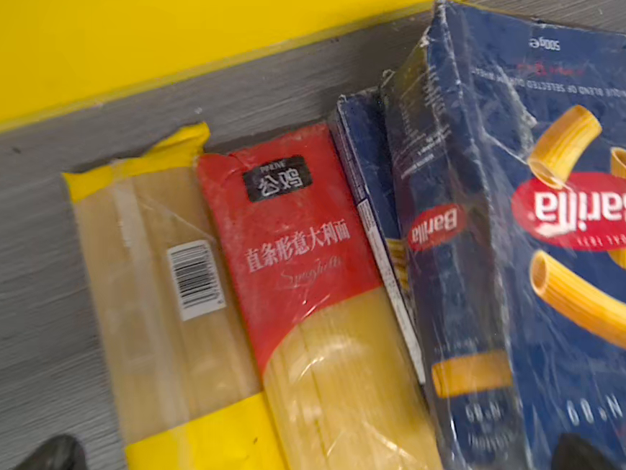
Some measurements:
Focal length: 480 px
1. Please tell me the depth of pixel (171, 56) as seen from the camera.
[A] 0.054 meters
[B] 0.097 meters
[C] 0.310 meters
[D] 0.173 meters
[C]
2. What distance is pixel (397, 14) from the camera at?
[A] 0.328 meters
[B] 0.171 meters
[A]
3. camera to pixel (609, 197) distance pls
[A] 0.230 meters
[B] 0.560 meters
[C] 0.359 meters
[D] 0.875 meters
[A]
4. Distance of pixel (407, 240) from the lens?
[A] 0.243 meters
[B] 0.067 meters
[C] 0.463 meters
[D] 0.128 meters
[A]
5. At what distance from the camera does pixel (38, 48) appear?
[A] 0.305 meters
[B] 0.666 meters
[A]
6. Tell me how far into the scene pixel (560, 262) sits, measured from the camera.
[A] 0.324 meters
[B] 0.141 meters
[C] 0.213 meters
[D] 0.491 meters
[C]
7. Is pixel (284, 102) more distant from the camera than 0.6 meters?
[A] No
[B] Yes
[A]
